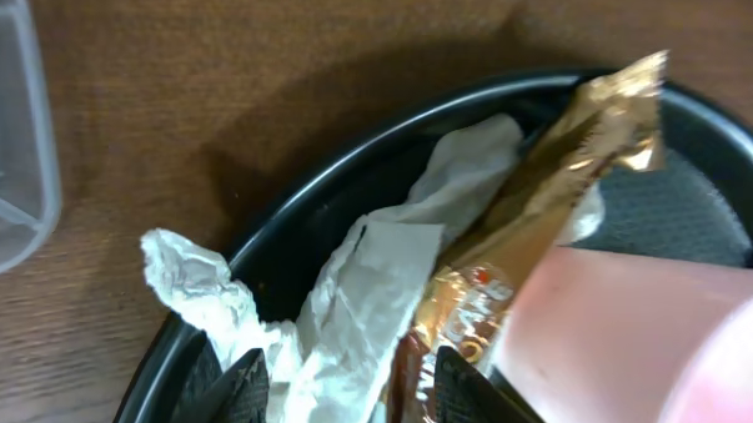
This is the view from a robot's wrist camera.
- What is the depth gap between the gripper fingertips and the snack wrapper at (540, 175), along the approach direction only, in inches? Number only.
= 2.3
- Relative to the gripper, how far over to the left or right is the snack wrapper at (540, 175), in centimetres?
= 6.3 right
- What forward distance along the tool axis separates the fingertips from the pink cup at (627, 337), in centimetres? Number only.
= 0.7
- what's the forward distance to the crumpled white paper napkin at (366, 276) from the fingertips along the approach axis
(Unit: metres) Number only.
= 0.037
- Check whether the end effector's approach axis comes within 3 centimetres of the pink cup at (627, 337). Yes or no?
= No
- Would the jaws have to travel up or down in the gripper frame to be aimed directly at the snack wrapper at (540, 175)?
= up
